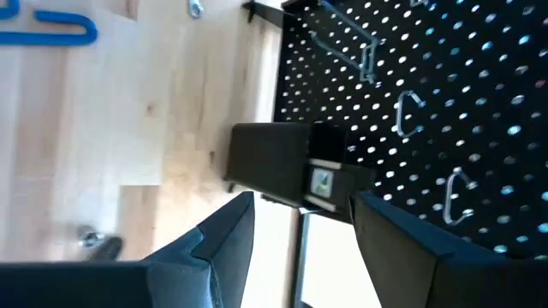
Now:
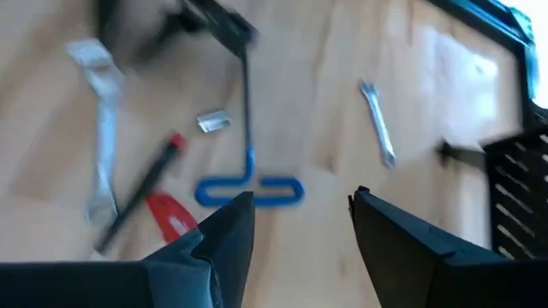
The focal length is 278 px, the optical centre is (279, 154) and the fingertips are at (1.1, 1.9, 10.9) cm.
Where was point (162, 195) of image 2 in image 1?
out of view
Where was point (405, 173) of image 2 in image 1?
[212, 25]
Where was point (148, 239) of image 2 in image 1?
out of view
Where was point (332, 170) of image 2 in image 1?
[131, 14]
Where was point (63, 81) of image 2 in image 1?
out of view
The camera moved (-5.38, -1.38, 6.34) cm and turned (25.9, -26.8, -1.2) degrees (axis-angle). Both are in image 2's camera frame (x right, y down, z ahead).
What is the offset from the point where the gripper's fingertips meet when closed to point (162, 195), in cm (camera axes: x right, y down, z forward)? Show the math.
Match in image 1: out of view, so can't triangulate
Estimated depth ≈ 22.5 cm
Right of the camera = (x - centre x) * depth / focal length = (162 - 279) * 22.5 / 278 = -9.5 cm
Down from the camera = (y - centre y) * depth / focal length = (195 - 154) * 22.5 / 278 = 3.3 cm
Offset = (right, down, depth) - fingertips = (-9.5, 3.3, 22.5) - (1.1, 1.9, 10.9) = (-10.6, 1.4, 11.6) cm
Between the fingers? no
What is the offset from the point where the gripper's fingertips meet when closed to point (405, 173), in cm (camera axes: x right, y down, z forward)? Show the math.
Match in image 1: (212, 25)
Lens distortion: small
With the camera's turn undone = (212, 25) rotated by (-25.9, 26.8, 1.2) degrees = (348, 161)
Shift in x = 348 - 405 = -57 px
Pixels from centre = 348 - 279 = 69 px
Depth = (focal length * move right - pixels from centre * move ahead) / shift = (278 * (-5.38) - 69 * 6.34) / (-57) = (-1495.64 - 437.46) / (-57) = -1933.1 / (-57) = 33.9 cm
Right of the camera = (x - centre x) * depth / focal length = (405 - 279) * 33.9 / 278 = 15.4 cm
Down from the camera = (y - centre y) * depth / focal length = (173 - 154) * 33.9 / 278 = 2.3 cm
Offset = (right, down, depth) - fingertips = (15.4, 2.3, 33.9) - (1.1, 1.9, 10.9) = (14.3, 0.4, 23.0) cm
Between the fingers? no
